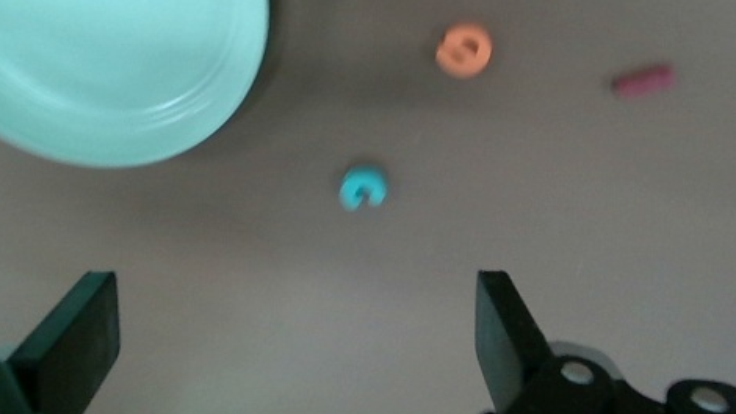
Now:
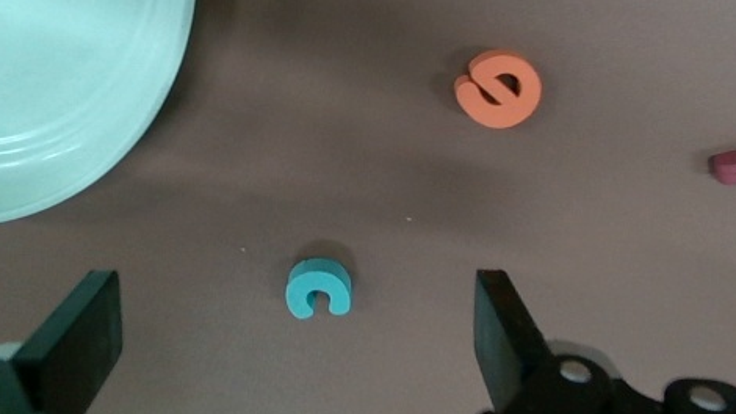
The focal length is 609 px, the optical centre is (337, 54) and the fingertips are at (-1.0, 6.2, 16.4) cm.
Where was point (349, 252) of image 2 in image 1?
[382, 161]
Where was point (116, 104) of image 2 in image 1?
[222, 81]
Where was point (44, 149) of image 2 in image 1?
[179, 113]
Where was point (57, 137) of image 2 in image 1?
[186, 104]
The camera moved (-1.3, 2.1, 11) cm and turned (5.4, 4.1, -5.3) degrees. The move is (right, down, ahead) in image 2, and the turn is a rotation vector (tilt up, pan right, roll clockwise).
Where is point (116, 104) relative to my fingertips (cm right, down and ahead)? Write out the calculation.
In image 1: (222, 81)
Lens distortion: small
Without the rotation = (222, 81) rotated by (-5.4, -4.1, 5.3) degrees = (170, 127)
Parallax in x = 170 − 116 = 54 px
Pixels from centre = 170 − 337 = -167 px
Depth = (focal length × move right − pixels from centre × move ahead) ÷ parallax = (609 × (-1.3) − (-167) × 11) ÷ 54 = (-791.7 − (-1837)) ÷ 54 = 1045.3 ÷ 54 = 19.4 cm
Right of the camera = (x − centre x) × depth ÷ focal length = (116 − 337) × 19.4 ÷ 609 = -7.0 cm
Down from the camera = (y − centre y) × depth ÷ focal length = (104 − 54) × 19.4 ÷ 609 = 1.6 cm
Offset = (right, down, depth) − fingertips = (-7.0, 1.6, 19.4) − (-1.0, 6.2, 16.4) = (-6.0, -4.6, 3.0) cm
Would the fingertips close on that exact spot? no
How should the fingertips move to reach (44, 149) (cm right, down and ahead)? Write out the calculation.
In image 1: (179, 113)
Lens distortion: small
Without the rotation = (179, 113) rotated by (-5.4, -4.1, 5.3) degrees = (121, 156)
Parallax in x = 121 − 44 = 77 px
Pixels from centre = 121 − 337 = -216 px
Depth = (focal length × move right − pixels from centre × move ahead) ÷ parallax = (609 × (-1.3) − (-216) × 11) ÷ 77 = (-791.7 − (-2376)) ÷ 77 = 1584.3 ÷ 77 = 20.6 cm
Right of the camera = (x − centre x) × depth ÷ focal length = (44 − 337) × 20.6 ÷ 609 = -9.9 cm
Down from the camera = (y − centre y) × depth ÷ focal length = (149 − 54) × 20.6 ÷ 609 = 3.2 cm
Offset = (right, down, depth) − fingertips = (-9.9, 3.2, 20.6) − (-1.0, 6.2, 16.4) = (-8.9, -3.0, 4.2) cm
Would the fingertips close on that exact spot? no
